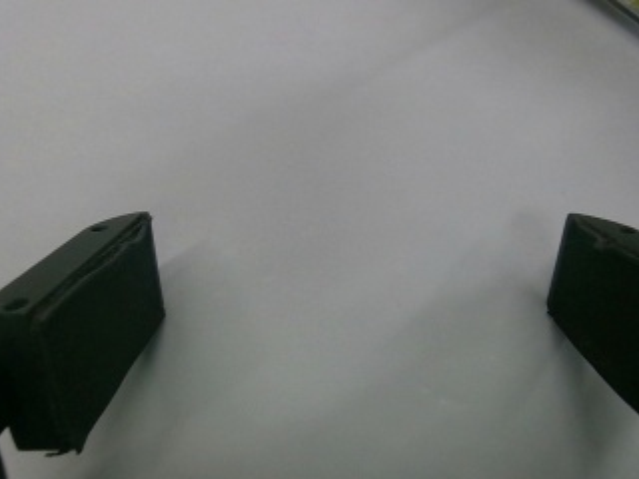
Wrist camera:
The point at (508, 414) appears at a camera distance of 90 millimetres.
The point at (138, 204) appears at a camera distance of 110 millimetres.
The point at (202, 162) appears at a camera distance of 115 millimetres.
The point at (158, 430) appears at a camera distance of 89 millimetres.
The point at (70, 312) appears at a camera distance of 63 millimetres.
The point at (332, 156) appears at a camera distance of 116 millimetres.
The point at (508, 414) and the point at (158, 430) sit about 73 millimetres from each other.
